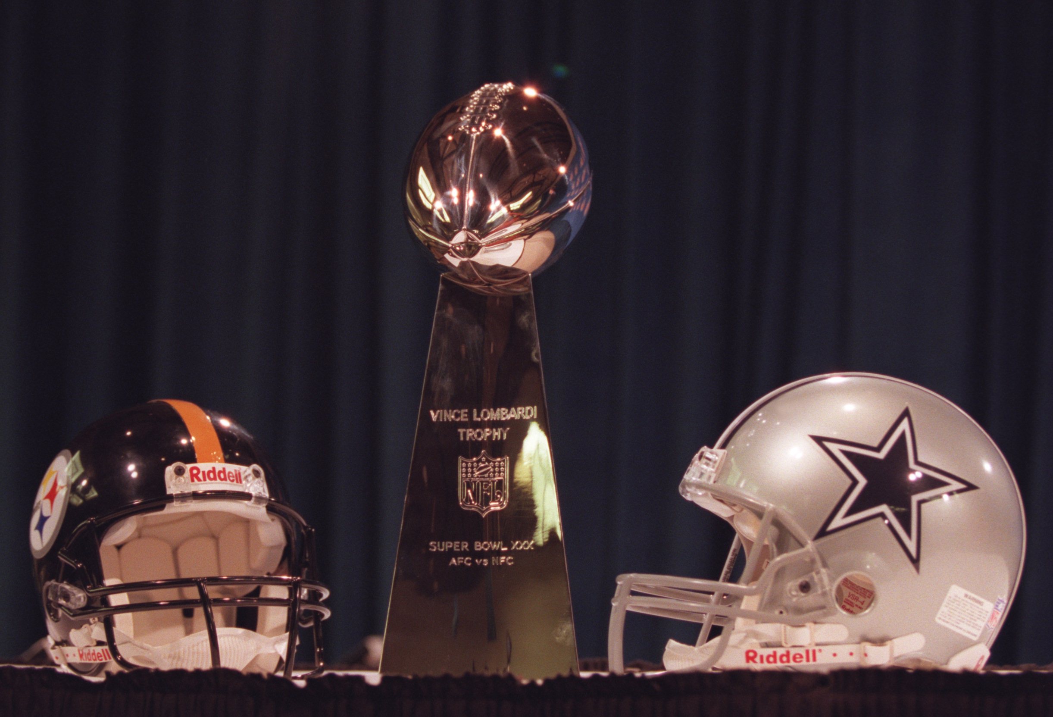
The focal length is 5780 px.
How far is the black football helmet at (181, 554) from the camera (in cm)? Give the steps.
Opposite edges: (30, 537), (313, 537)
Actual size: about 25.1 cm
Size in the image = 313 - 30 = 283 px
Distance from the camera = focal length * actual size / size in the image = 5780 * 25.1 / 283 = 512.6 cm
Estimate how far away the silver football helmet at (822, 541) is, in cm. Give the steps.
Opposite edges: (617, 577), (1021, 577)
Actual size: about 35.0 cm
Size in the image = 1021 - 617 = 404 px
Distance from the camera = focal length * actual size / size in the image = 5780 * 35.0 / 404 = 500.7 cm
